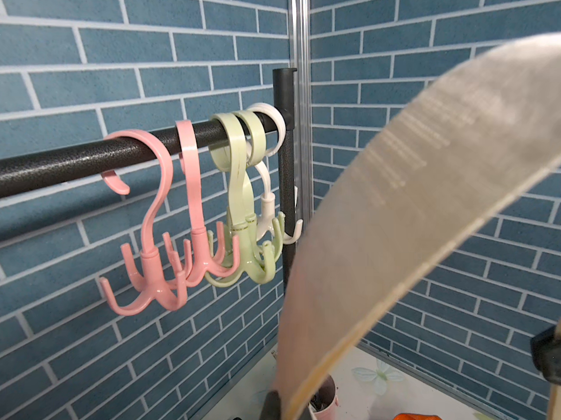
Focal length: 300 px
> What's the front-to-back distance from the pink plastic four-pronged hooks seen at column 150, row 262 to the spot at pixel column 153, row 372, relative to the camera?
334 mm.
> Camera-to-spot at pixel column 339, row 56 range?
607 mm.
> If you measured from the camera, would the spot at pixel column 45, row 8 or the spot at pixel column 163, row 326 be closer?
The spot at pixel column 45, row 8.
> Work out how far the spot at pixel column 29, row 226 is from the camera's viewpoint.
360 mm.
